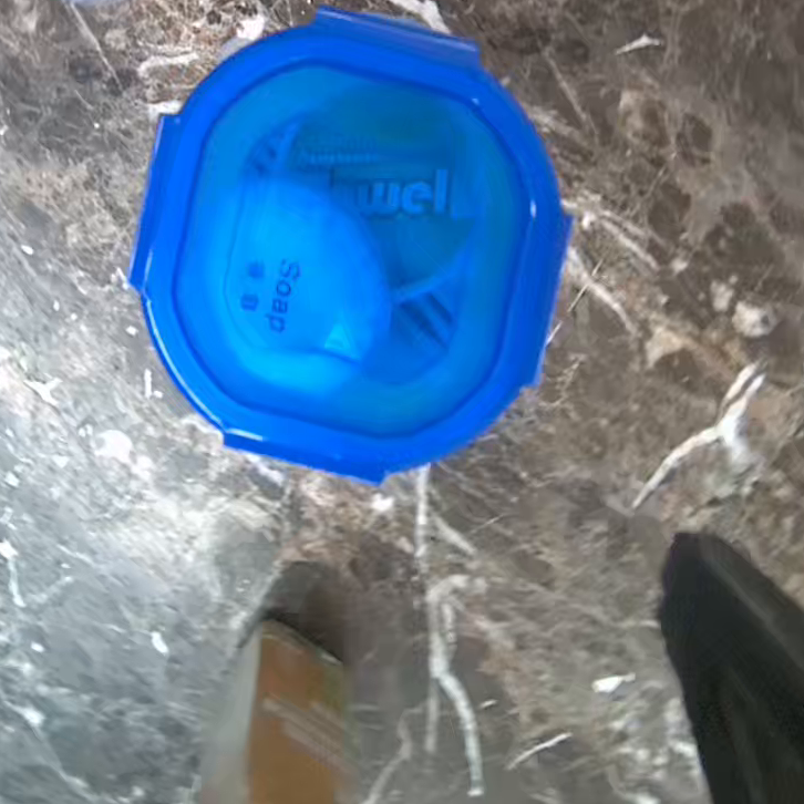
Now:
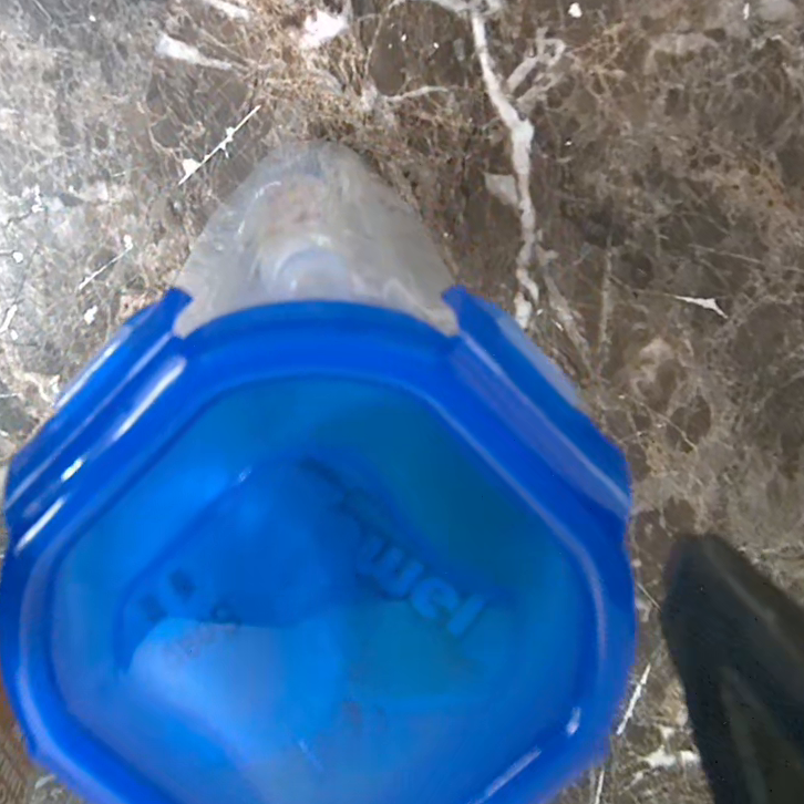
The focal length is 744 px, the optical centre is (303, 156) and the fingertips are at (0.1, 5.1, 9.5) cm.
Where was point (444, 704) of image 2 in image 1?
[461, 258]
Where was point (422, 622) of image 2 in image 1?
[418, 217]
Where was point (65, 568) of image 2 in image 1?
[178, 294]
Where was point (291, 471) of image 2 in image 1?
[288, 169]
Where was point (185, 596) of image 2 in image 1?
[261, 277]
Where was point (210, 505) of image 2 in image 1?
[243, 204]
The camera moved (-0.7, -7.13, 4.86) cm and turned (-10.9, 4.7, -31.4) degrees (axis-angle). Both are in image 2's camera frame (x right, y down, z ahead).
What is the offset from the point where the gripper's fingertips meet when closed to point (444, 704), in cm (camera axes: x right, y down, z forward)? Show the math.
Match in image 1: (461, 258)
Lens distortion: small
Without the rotation = (461, 258) rotated by (10.9, -4.7, 31.4) degrees = (362, 172)
Disparity in y = 172 - 704 = -532 px
Pixels from centre = 172 - 156 = 16 px
Depth = (focal length * move down - pixels from centre * move ahead) / disparity = (744 * (-7.13) - 16 * 4.86) / (-532) = (-5304.72 - 77.76) / (-532) = -5382.48 / (-532) = 10.1 cm
Right of the camera ~ 1.9 cm
Down from the camera ~ 7.0 cm
From the fingertips = (right, down, depth) - fingertips = (1.9, 7.0, 10.1) - (0.1, 5.1, 9.5) = (1.8, 1.9, 0.6) cm
Between the fingers? no
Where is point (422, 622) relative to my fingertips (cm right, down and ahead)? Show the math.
Match in image 1: (418, 217)
Lens distortion: small
Without the rotation = (418, 217) rotated by (10.9, -4.7, 31.4) degrees = (348, 116)
Disparity in y = 116 - 622 = -506 px
Pixels from centre = 116 - 156 = -40 px
Depth = (focal length * move down - pixels from centre * move ahead) / disparity = (744 * (-7.13) - (-40) * 4.86) / (-506) = (-5304.72 - (-194.4)) / (-506) = -5110.32 / (-506) = 10.1 cm
Right of the camera ~ 1.6 cm
Down from the camera ~ 5.9 cm
From the fingertips = (right, down, depth) - fingertips = (1.6, 5.9, 10.1) - (0.1, 5.1, 9.5) = (1.5, 0.8, 0.6) cm
Between the fingers? maybe
